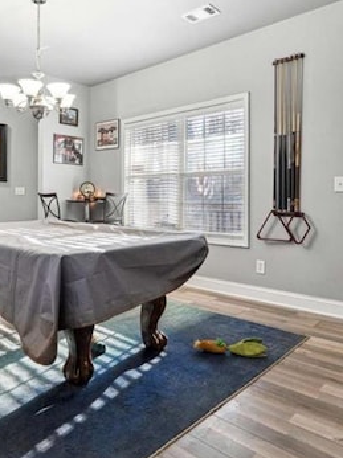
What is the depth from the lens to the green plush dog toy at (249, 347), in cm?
233.4
